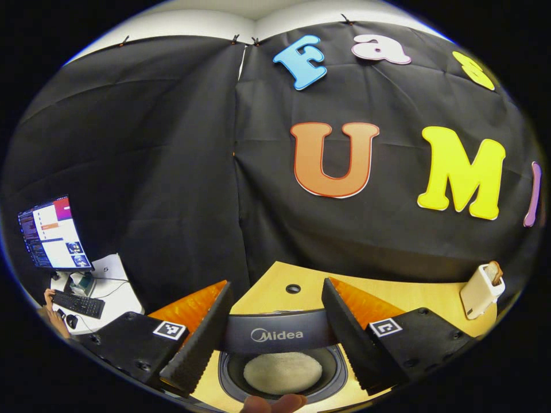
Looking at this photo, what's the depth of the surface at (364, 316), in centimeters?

8.0 centimeters.

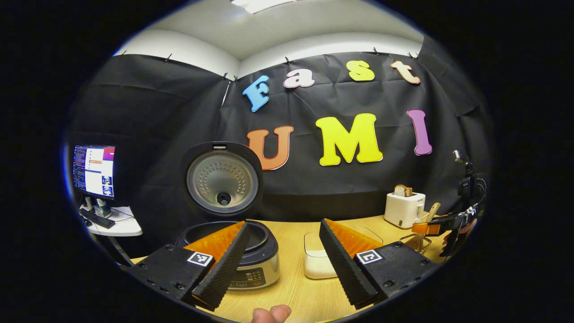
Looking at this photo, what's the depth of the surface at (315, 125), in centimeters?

72.9 centimeters.

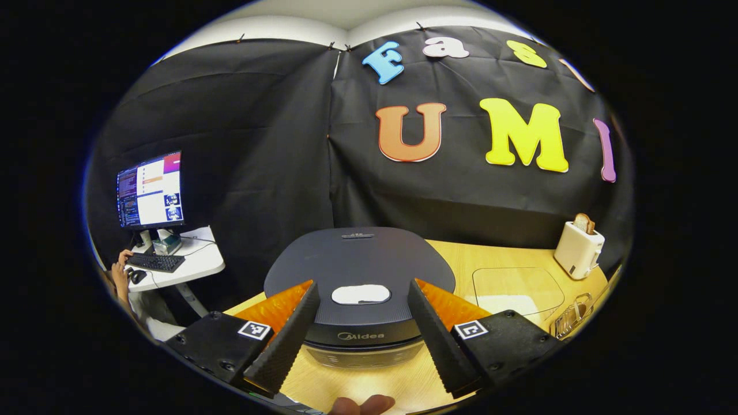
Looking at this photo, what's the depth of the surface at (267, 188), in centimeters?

75.1 centimeters.

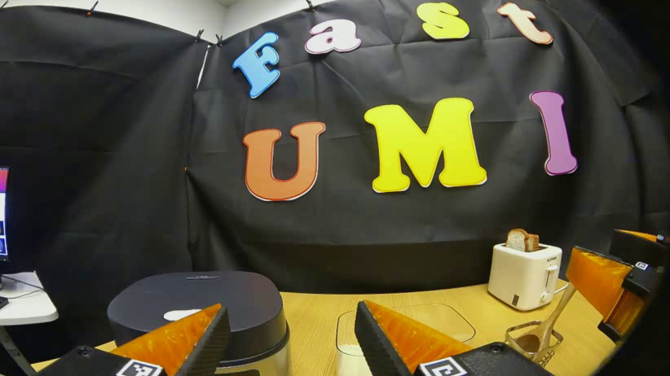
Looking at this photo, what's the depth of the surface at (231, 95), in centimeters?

95.0 centimeters.

